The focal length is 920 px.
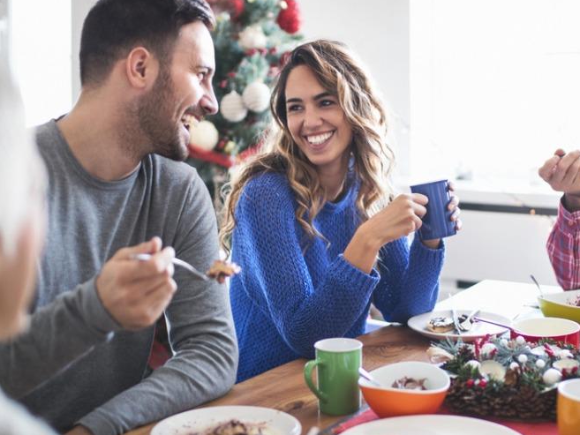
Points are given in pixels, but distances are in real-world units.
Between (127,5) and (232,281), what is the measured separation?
78 cm

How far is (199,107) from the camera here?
2046 millimetres

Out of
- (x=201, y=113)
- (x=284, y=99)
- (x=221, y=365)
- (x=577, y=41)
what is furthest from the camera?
(x=577, y=41)

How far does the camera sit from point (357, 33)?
447cm

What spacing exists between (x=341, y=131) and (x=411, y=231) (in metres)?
0.45

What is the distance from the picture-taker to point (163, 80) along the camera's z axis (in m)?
1.95

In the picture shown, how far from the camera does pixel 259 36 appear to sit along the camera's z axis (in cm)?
379

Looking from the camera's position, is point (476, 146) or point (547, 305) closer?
point (547, 305)

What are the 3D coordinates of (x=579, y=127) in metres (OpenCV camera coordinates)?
(1.32, -0.41, 4.09)

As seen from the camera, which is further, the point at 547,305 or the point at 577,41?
the point at 577,41

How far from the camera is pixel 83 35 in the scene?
78.8 inches

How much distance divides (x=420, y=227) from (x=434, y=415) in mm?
850

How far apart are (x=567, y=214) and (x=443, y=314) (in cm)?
74

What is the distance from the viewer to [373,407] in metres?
1.45

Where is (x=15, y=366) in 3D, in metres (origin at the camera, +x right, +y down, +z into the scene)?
(-0.45, 0.24, 1.53)

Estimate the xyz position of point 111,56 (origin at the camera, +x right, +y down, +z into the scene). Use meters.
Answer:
(-0.37, -0.33, 1.95)

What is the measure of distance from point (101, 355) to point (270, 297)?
1.31 feet

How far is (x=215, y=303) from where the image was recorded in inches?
72.7

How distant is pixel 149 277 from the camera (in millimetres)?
1405

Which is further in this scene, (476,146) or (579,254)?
(476,146)

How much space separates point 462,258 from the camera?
4.14 meters

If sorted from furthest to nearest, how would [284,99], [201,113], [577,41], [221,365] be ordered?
[577,41]
[284,99]
[201,113]
[221,365]

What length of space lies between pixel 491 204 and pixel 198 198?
2366 millimetres
